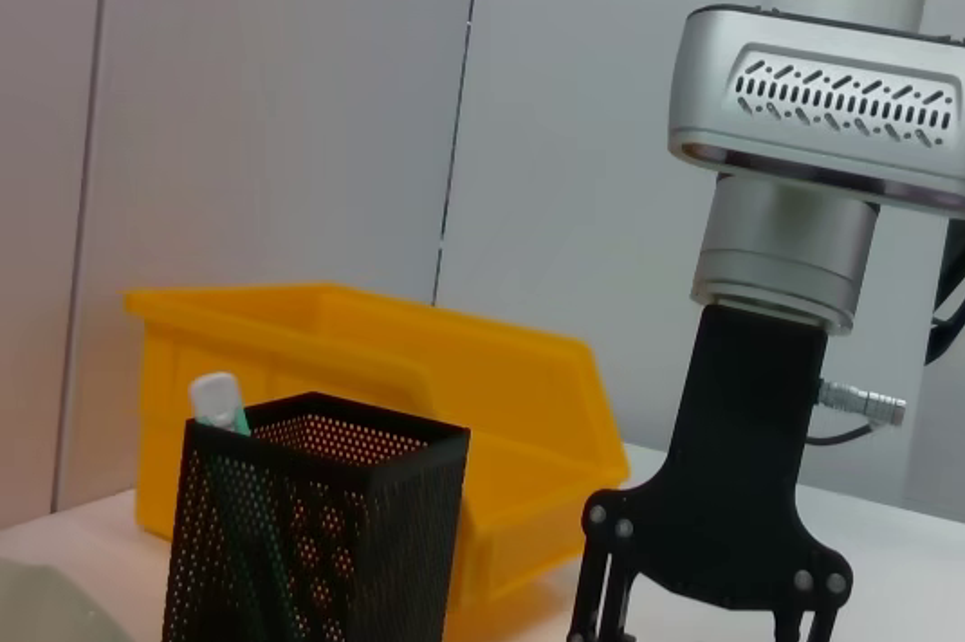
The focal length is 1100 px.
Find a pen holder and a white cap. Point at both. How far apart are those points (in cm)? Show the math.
Pen holder: pixel (314, 536), depth ≈ 34.8 cm
White cap: pixel (213, 392), depth ≈ 36.1 cm
Offset in the image plane ≈ 5.7 cm
Depth offset = 36.1 - 34.8 = 1.3 cm
Straight-line distance = √(offset in the image plane² + depth offset²) = √(5.7² + 1.3²) = 5.8 cm
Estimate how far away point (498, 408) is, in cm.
58.1
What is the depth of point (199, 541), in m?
0.364
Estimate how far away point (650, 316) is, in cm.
88.5
